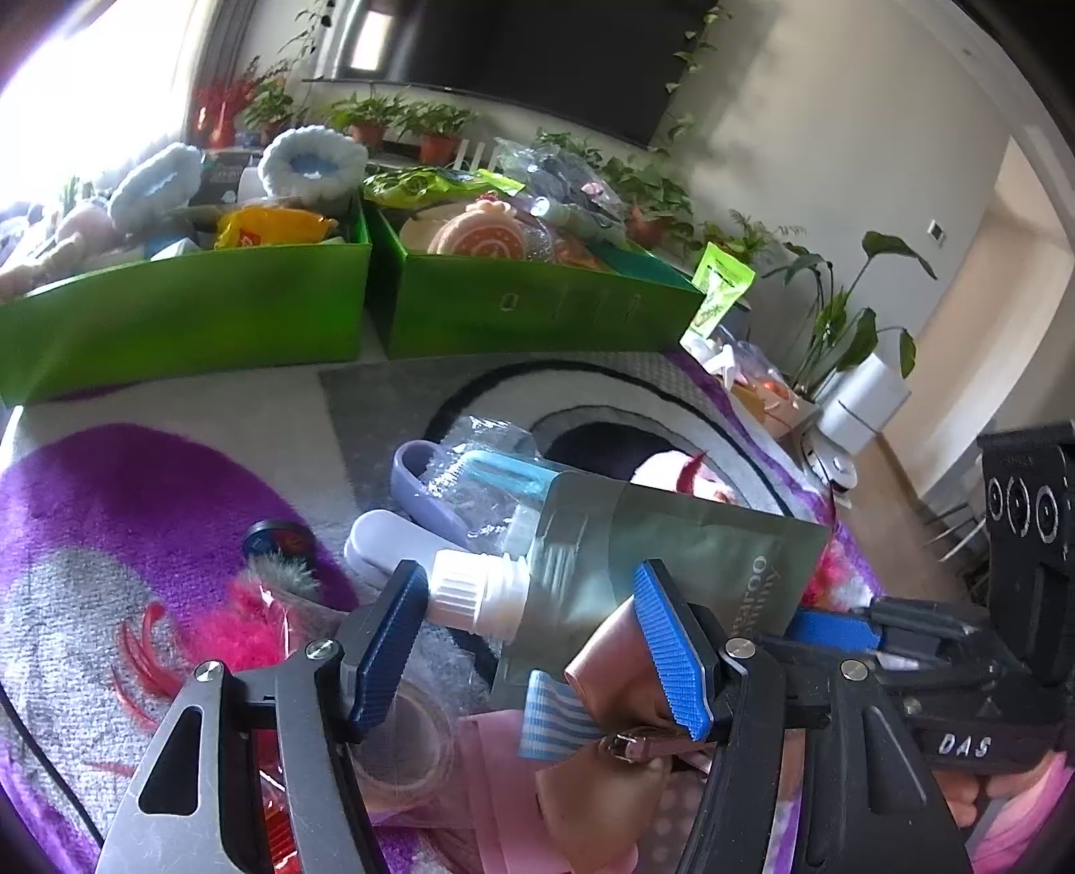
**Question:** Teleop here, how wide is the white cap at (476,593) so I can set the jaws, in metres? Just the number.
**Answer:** 0.027

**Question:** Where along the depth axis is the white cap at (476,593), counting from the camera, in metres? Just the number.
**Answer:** 0.108

